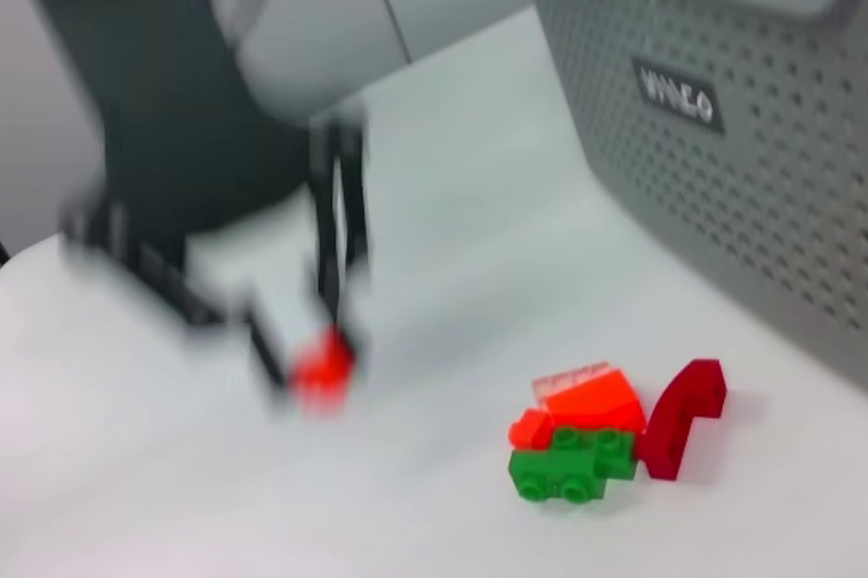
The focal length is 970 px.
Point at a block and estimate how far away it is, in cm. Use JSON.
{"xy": [531, 433], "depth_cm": 37.0}
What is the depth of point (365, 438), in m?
0.42
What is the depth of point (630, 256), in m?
0.46
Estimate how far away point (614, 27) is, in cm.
38.6
